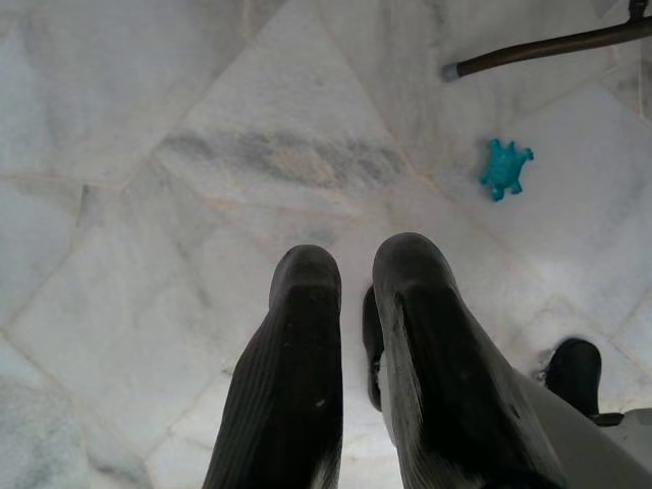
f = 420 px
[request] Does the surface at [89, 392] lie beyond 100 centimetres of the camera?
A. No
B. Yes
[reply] A
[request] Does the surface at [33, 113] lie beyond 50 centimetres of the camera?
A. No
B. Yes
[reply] B
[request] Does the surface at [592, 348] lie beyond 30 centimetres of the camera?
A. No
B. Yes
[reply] B
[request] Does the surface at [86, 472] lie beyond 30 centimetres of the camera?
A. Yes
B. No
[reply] A
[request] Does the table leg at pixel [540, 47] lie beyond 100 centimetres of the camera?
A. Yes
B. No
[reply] B
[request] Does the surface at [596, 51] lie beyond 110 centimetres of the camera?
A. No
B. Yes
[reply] A
